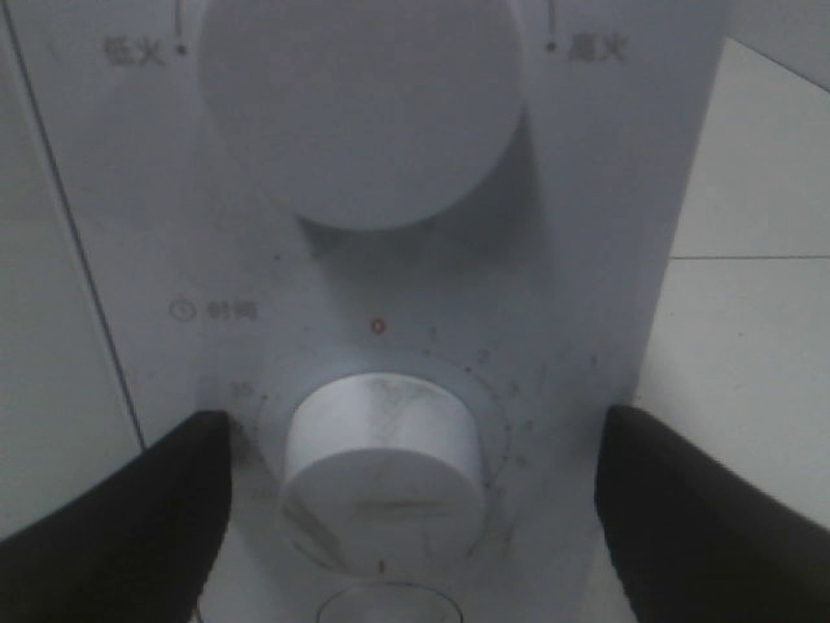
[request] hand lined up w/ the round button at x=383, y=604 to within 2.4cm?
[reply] no
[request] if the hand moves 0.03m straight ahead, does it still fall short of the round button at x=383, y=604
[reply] no
